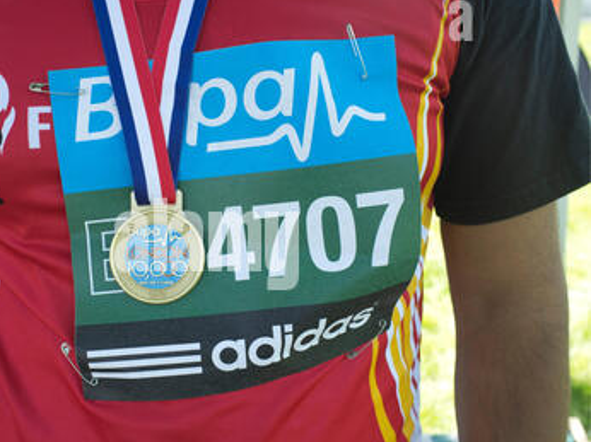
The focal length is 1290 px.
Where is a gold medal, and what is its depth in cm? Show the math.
Position in the image: (157, 253)
Endpoints: (156, 302), (159, 205)
Size in pixels = sqrt((159 - 156)^2 + (302 - 205)^2) = 97 px
True size: about 6.3 cm
Depth = focal length * true size / size in pixels = 1290 * 6.3 / 97 = 83.8 cm
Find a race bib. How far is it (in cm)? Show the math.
Position in the image: (255, 219)
Endpoints: (84, 369), (395, 82)
Size in pixels = sqrt((395 - 84)^2 + (369 - 82)^2) = 423 px
True size: about 27.8 cm
Depth = focal length * true size / size in pixels = 1290 * 27.8 / 423 = 84.8 cm
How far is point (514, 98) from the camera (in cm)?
90.7
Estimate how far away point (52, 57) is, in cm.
85.3
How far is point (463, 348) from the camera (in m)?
1.03
